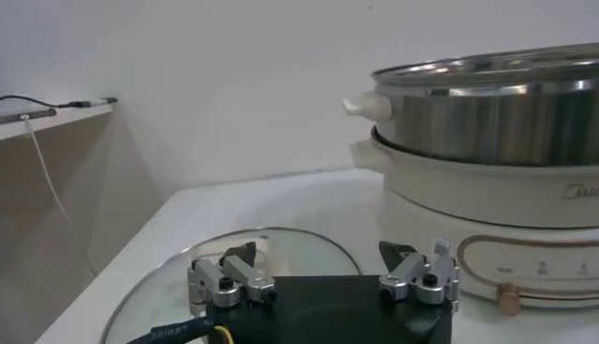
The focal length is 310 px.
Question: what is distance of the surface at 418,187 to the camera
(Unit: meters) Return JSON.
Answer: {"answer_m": 0.308}

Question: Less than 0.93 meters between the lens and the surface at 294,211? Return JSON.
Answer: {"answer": true}

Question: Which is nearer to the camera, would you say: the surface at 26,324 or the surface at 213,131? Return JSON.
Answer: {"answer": "surface at 213,131"}

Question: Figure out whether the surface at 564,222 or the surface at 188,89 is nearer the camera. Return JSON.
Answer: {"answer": "surface at 564,222"}

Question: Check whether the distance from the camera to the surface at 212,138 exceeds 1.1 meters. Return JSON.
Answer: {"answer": false}

